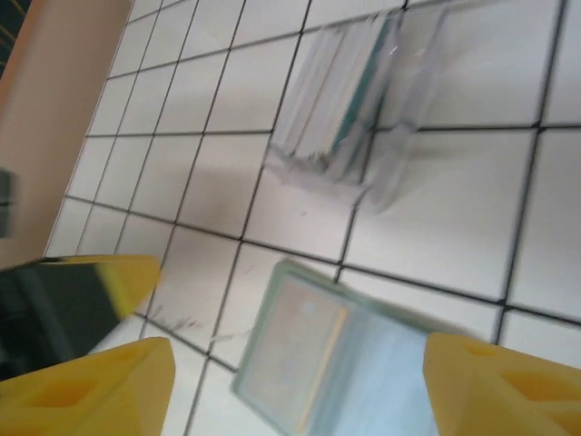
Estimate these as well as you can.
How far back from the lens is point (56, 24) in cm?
That's 58.5 cm.
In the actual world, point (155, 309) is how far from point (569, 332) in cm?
It's about 32.8 cm.
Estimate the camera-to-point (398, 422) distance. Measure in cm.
It's 19.6 cm away.
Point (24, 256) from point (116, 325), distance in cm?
I'd say 50.7 cm.
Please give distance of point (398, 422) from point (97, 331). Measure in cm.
approx 17.1 cm
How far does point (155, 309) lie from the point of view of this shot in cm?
35.6 cm from the camera.
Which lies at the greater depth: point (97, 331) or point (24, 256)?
I'd go with point (24, 256).
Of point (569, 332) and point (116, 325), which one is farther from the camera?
The farther one is point (116, 325).
